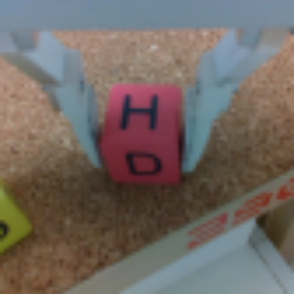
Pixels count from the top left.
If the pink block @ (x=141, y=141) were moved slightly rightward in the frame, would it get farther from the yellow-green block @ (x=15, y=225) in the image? yes
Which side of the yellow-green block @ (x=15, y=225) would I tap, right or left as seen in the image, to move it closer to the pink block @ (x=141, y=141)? left
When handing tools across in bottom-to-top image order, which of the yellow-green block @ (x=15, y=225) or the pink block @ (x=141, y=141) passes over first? the yellow-green block
